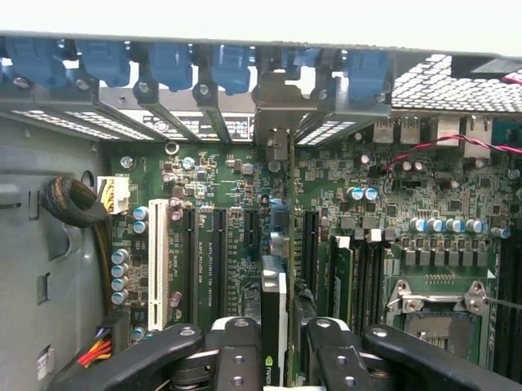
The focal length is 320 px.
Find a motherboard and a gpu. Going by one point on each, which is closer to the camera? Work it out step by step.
Motherboard: at (391, 204), depth ≈ 22.4 cm
Gpu: at (276, 301), depth ≈ 14.3 cm
Comparison: 14.3 < 22.4
Closer to the camera: gpu
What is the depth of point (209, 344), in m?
0.10
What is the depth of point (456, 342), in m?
0.23
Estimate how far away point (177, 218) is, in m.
0.21
